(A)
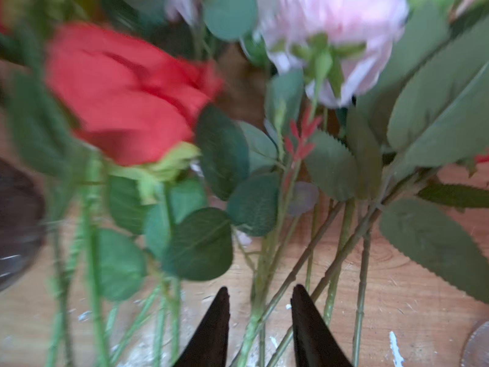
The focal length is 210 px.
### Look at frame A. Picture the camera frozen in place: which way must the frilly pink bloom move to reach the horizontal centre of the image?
Left.

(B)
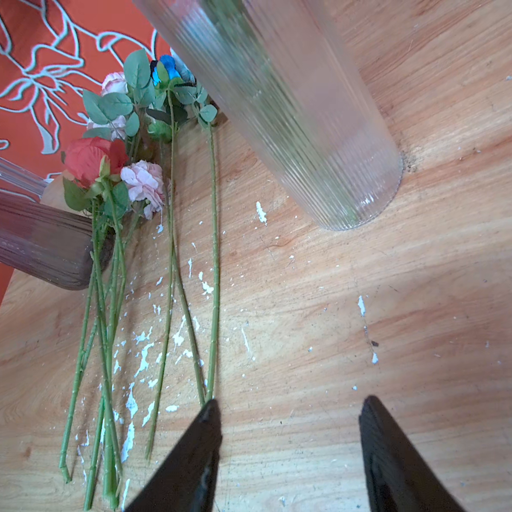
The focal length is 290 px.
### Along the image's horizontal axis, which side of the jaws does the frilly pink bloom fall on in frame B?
Left.

